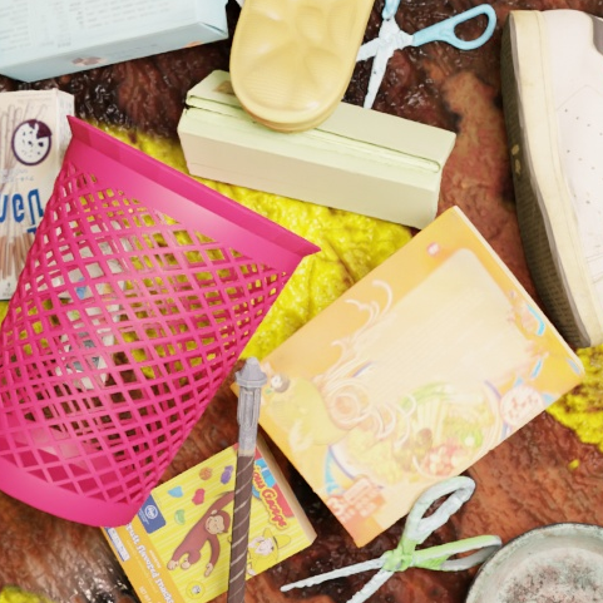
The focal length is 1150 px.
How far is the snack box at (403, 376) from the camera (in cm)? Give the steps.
Edges: (297, 470), (525, 289)
True span ≈ 20.2 cm
Span in the image = sqrt((525 - 297)^2 + (470 - 289)^2) = 291 px
Depth = focal length * true span / span in the image = 1150 * 20.2 / 291 = 79.8 cm
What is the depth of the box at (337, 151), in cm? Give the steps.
Edges: (179, 117), (440, 186)
True span ≈ 19.1 cm
Span in the image = sqrt((440 - 179)^2 + (186 - 117)^2) = 270 px
Depth = focal length * true span / span in the image = 1150 * 19.1 / 270 = 81.4 cm
